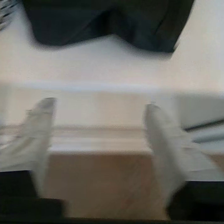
Tell me the distance from the viewpoint to the soft black fabric bag near x=106, y=21. (in inches) Answer in a sentence. The depth of the soft black fabric bag near x=106, y=21 is 14.1 in.
How far into the scene is the surface at x=3, y=75, counting from the camera, in inches? Answer in a sentence. Seen from the camera, the surface at x=3, y=75 lies at a depth of 14.2 in.
depth of the surface at x=179, y=78
(in inches) Answer in a sentence. In camera coordinates, the surface at x=179, y=78 has a depth of 18.2 in.
How far does the camera sit from the surface at x=21, y=72, in inches? Answer in a sentence. The camera's distance to the surface at x=21, y=72 comes out to 14.6 in.
what's the real distance the surface at x=109, y=163 to the soft black fabric bag near x=106, y=21
(in inches) Answer in a sentence. From the surface at x=109, y=163 to the soft black fabric bag near x=106, y=21 it is 26.7 in.
